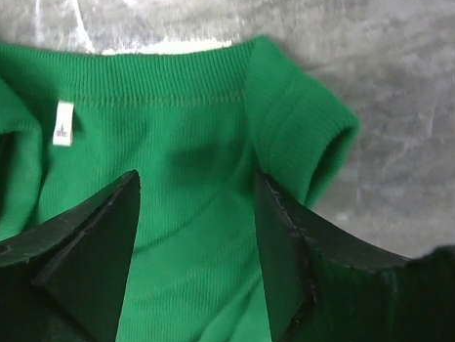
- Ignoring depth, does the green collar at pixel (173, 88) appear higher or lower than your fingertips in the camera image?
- Higher
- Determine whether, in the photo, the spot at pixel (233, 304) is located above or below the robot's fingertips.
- Below
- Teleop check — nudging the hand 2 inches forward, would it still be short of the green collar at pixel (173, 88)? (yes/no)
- No
